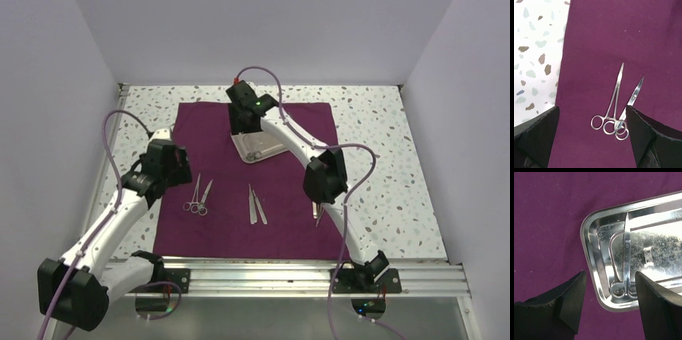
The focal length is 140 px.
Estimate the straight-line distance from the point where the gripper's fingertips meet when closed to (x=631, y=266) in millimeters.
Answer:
75

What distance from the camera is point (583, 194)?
199 mm

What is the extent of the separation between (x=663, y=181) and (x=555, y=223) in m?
0.17

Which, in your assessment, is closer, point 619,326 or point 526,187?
point 526,187

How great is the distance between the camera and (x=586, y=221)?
20.6 cm

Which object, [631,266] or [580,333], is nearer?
[631,266]

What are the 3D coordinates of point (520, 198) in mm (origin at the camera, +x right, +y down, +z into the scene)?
(-114, -84, 215)

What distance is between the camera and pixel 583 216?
20.6 centimetres

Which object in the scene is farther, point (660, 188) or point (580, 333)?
point (580, 333)

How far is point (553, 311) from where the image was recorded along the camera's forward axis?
0.07 meters

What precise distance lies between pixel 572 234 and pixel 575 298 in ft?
0.42

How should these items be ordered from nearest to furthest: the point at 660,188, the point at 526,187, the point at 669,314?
the point at 669,314 < the point at 660,188 < the point at 526,187

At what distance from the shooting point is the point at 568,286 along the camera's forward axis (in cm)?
10.1

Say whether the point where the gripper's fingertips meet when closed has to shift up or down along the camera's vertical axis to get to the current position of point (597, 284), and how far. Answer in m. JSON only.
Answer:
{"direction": "down", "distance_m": 0.025}

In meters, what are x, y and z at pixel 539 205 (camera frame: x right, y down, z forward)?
(-0.087, -0.074, 0.213)

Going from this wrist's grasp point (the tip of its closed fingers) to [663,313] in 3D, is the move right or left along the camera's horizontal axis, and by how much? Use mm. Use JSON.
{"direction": "right", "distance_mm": 20}

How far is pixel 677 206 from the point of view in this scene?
0.18m

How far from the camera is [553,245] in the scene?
0.737 ft

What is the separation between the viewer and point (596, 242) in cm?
21.0

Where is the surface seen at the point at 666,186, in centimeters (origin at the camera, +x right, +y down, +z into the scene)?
(9.4, -9.5, 18.0)

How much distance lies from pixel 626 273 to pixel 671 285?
7.6cm

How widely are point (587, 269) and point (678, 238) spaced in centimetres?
15.0

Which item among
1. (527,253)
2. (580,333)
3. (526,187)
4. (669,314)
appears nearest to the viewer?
(669,314)

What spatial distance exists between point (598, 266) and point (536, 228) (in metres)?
0.11

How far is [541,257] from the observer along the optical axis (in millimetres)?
233

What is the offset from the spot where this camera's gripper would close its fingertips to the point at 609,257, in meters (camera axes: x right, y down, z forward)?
(0.004, -0.018, 0.064)

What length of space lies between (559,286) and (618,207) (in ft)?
0.46
